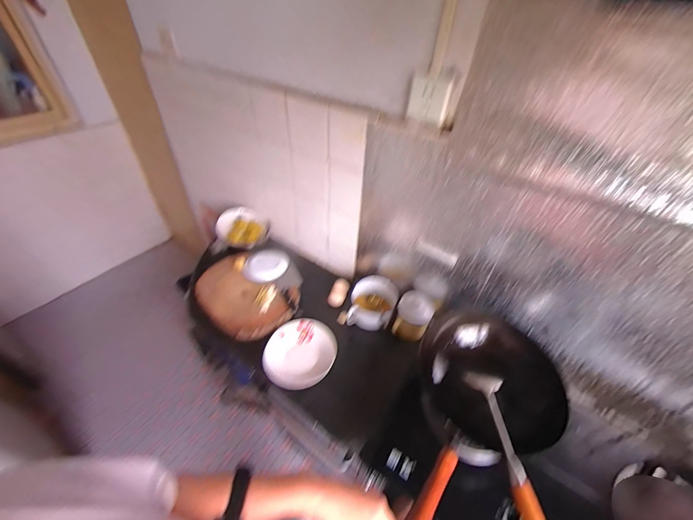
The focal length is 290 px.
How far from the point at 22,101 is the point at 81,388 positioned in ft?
4.70

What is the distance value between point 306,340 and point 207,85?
102.4 cm

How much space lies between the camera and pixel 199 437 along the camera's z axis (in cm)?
132.9

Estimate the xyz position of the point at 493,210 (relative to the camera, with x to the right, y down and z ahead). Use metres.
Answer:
(0.327, -0.110, 0.653)

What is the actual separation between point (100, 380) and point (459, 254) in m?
1.76

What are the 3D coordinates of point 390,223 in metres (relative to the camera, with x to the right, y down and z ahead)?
(0.127, -0.108, 0.861)

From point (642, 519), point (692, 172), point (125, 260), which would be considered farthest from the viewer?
point (125, 260)

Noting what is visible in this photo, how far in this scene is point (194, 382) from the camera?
57.92 inches

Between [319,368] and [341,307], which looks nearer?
[319,368]

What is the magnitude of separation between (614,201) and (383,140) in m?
0.47

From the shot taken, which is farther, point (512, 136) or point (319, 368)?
point (319, 368)

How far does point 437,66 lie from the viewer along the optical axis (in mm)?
574

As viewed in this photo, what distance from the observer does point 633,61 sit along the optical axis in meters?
0.43

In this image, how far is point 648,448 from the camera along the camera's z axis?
0.73 metres

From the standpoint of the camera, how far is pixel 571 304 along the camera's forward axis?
66.8cm

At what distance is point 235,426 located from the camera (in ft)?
4.45

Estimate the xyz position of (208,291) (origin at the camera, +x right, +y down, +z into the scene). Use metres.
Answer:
(-0.441, 0.099, 0.939)

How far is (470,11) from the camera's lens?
50.4cm

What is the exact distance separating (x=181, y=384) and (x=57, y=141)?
143.8 cm

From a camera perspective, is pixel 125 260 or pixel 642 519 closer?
pixel 642 519

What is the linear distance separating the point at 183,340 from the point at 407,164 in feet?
4.95

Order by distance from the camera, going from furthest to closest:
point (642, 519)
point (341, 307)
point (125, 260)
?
point (125, 260)
point (341, 307)
point (642, 519)

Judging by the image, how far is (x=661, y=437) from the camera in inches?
27.70
